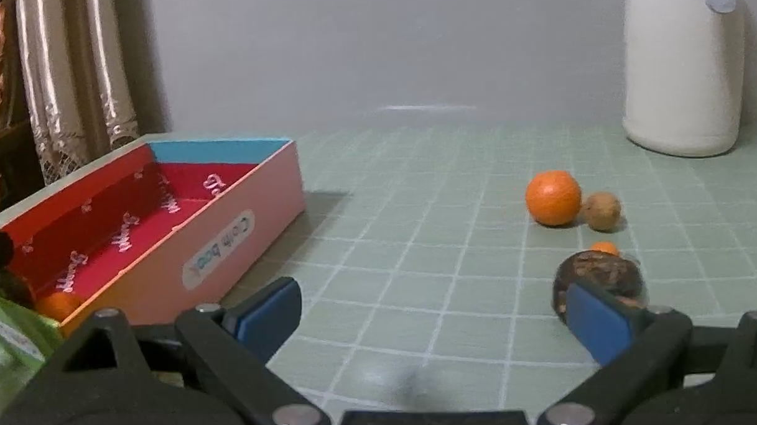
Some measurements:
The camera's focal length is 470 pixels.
Measured across, the round orange at pixel (552, 191) comes to 3.9cm.
The camera is separated from the small tan fruit at pixel (603, 208) by 29.3cm.
Measured from the camera, the round orange at pixel (552, 191) is 30.4cm away.
